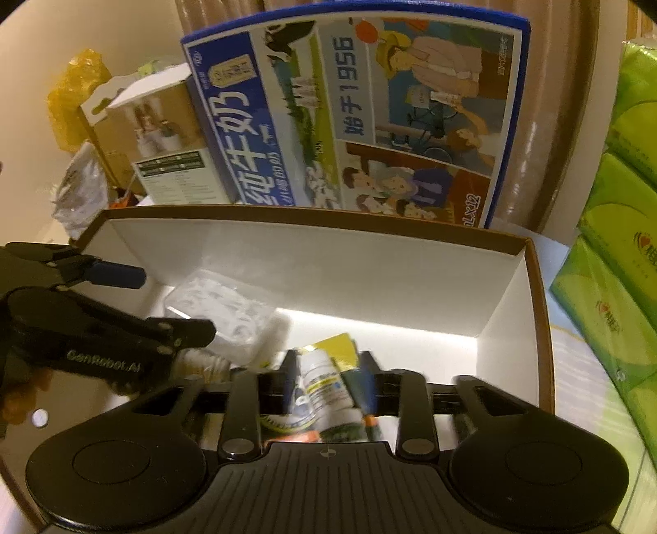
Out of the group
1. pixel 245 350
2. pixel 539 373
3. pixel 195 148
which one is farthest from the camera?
pixel 195 148

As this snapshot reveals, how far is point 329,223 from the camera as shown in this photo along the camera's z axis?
0.17m

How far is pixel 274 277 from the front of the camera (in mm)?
231

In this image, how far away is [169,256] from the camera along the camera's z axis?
0.825 ft

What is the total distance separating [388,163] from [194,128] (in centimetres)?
21.7

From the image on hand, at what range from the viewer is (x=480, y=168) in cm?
16.8

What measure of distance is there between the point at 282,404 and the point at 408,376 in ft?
0.14

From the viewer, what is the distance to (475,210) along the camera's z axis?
0.640 ft

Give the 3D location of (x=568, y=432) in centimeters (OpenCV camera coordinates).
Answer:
(5.7, 3.5, 4.9)

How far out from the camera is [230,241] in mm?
209

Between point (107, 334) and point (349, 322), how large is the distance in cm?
18.5

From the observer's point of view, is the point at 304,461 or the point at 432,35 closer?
the point at 304,461

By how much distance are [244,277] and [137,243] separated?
0.384 feet

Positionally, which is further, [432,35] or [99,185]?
[99,185]

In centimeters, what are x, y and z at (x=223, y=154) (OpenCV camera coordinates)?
(-11.2, -14.0, 29.8)

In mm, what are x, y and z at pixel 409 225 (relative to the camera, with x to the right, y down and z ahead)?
(44, -32, 159)

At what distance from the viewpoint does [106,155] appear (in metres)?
0.84

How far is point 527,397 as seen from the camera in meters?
0.11

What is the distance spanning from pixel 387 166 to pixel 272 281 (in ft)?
0.41

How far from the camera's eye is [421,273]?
7.23 inches

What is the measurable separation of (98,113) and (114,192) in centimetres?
42.1

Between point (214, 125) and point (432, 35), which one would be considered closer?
point (432, 35)

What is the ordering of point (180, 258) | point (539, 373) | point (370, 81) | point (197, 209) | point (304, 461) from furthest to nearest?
point (180, 258), point (197, 209), point (370, 81), point (539, 373), point (304, 461)
